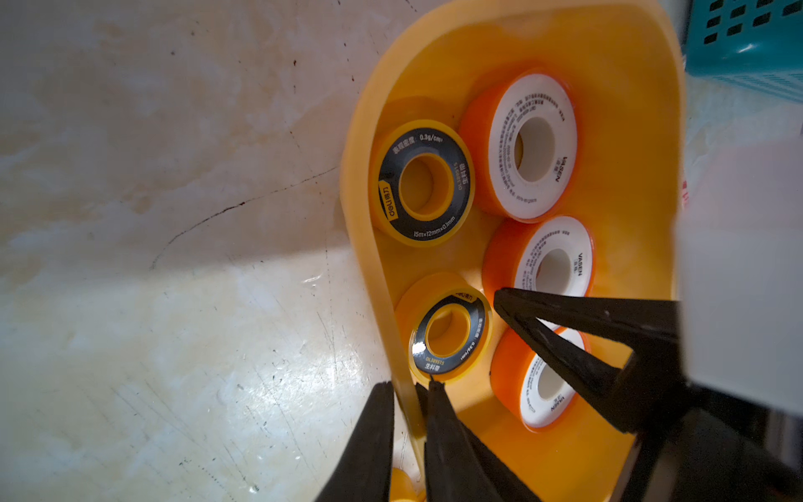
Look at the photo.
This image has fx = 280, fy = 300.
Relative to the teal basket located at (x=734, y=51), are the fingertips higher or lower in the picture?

lower

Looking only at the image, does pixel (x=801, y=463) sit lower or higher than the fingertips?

lower

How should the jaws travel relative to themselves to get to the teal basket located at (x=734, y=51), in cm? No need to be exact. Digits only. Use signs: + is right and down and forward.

[+24, -11, +17]

